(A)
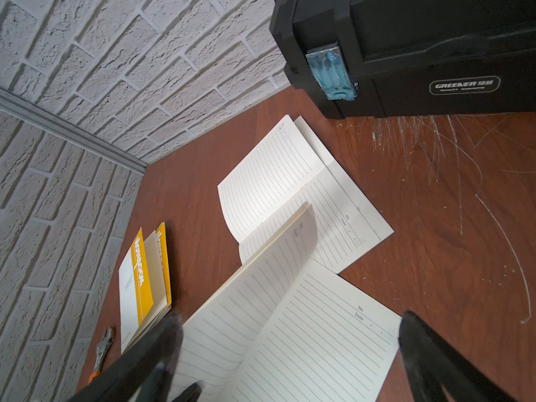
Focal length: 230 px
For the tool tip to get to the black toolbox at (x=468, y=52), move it 0.144 m to the right, 0.106 m up and 0.156 m forward.
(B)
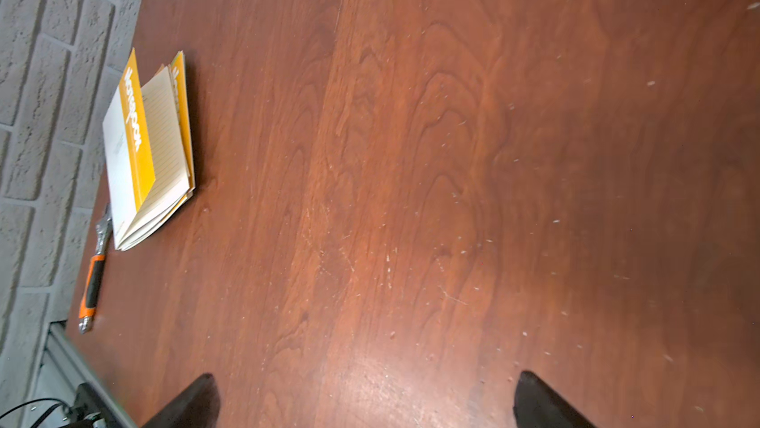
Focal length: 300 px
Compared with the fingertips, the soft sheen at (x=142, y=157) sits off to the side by 0.279 m to the left.
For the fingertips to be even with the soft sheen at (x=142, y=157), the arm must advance 0.292 m.
